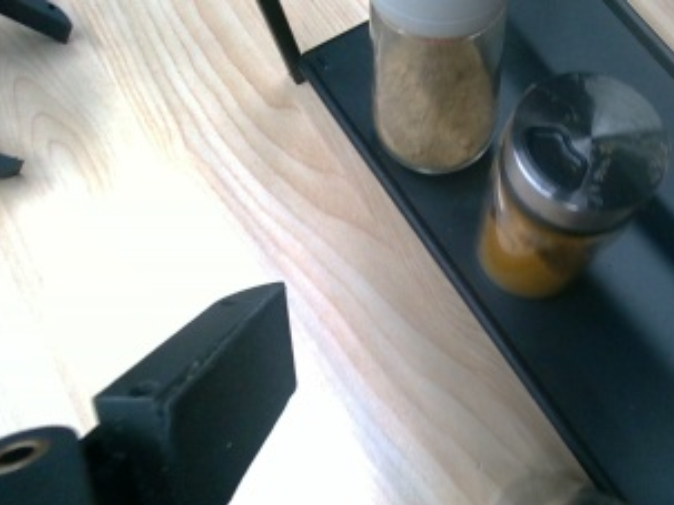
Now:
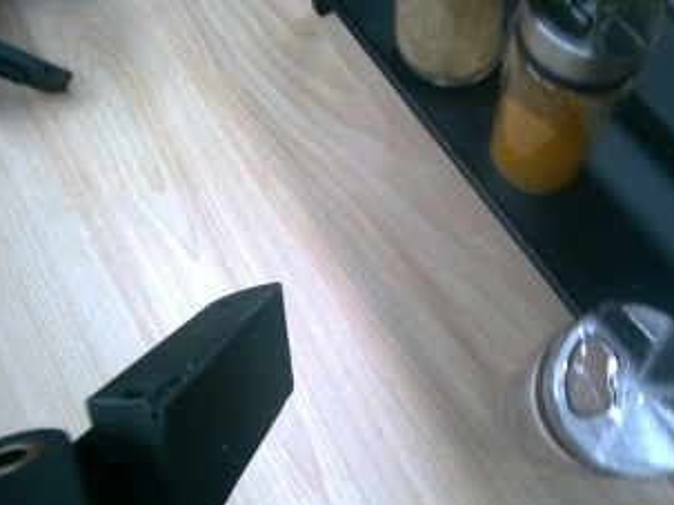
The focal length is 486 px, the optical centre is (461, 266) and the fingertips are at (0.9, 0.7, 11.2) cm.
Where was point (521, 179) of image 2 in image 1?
[511, 284]
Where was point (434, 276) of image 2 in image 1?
[415, 388]
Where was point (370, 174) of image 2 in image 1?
[347, 269]
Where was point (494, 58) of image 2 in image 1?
[484, 145]
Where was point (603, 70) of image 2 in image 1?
[595, 221]
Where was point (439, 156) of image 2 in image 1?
[423, 252]
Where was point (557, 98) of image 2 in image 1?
[545, 237]
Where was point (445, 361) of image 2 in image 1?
[426, 486]
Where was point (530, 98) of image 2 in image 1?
[518, 228]
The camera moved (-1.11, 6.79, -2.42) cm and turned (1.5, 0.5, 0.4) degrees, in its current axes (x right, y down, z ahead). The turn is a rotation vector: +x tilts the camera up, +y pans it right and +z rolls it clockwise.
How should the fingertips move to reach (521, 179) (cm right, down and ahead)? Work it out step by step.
In image 1: (511, 284)
Lens distortion: small
Without the rotation = (511, 284) rotated by (-1.5, -0.5, -0.4) degrees = (507, 296)
Disparity in y = 296 - 179 = 117 px
Pixels from centre = 296 - 266 = 30 px
Depth = (focal length * move down - pixels from centre * move ahead) / disparity = (486 * 6.79 - 30 * (-2.42)) / 117 = (3299.94 - (-72.6)) / 117 = 3372.54 / 117 = 28.8 cm
Right of the camera = (x - centre x) * depth / focal length = (521 - 461) * 28.8 / 486 = 3.6 cm
Down from the camera = (y - centre y) * depth / focal length = (179 - 266) * 28.8 / 486 = -5.2 cm
Offset = (right, down, depth) - fingertips = (3.6, -5.2, 28.8) - (0.9, 0.7, 11.2) = (2.7, -5.9, 17.6) cm
If I closed now, would that point be between the fingertips? no
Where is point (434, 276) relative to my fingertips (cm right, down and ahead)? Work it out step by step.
In image 1: (415, 388)
Lens distortion: small
Without the rotation = (415, 388) rotated by (-1.5, -0.5, -0.4) degrees = (411, 402)
Disparity in y = 402 - 276 = 126 px
Pixels from centre = 402 - 266 = 136 px
Depth = (focal length * move down - pixels from centre * move ahead) / disparity = (486 * 6.79 - 136 * (-2.42)) / 126 = (3299.94 - (-329.12)) / 126 = 3629.06 / 126 = 28.8 cm
Right of the camera = (x - centre x) * depth / focal length = (434 - 461) * 28.8 / 486 = -1.6 cm
Down from the camera = (y - centre y) * depth / focal length = (276 - 266) * 28.8 / 486 = 0.6 cm
Offset = (right, down, depth) - fingertips = (-1.6, 0.6, 28.8) - (0.9, 0.7, 11.2) = (-2.5, -0.1, 17.6) cm
If I closed now, would that point be between the fingertips? no
